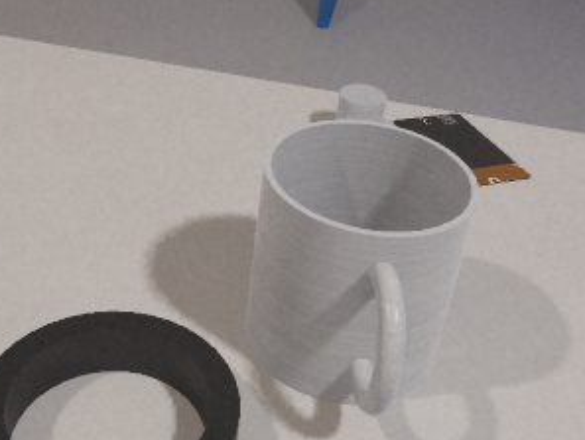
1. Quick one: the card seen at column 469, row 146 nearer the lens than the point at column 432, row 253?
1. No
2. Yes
1
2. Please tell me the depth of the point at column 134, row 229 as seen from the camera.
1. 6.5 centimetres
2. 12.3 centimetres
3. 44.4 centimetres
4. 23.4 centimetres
3
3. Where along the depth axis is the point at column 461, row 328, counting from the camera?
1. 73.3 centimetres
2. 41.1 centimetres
2
